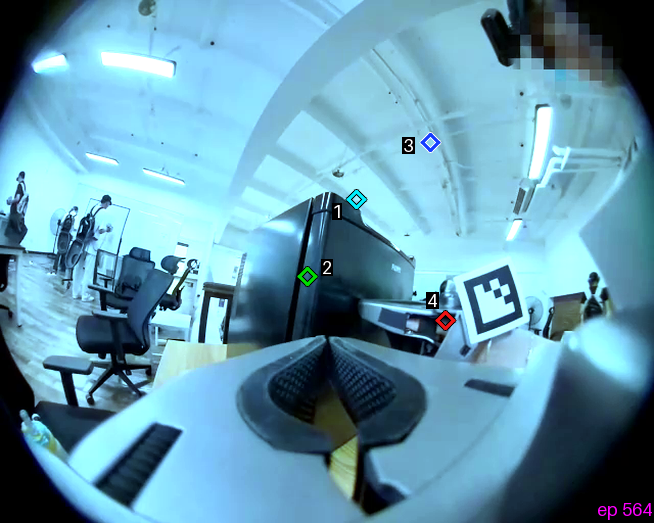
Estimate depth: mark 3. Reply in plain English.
The picture puts mark 3 at a depth of 5.8 feet.
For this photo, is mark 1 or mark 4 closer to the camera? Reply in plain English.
Between mark 1 and mark 4, the one more in the foreground is mark 4.
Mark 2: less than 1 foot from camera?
yes
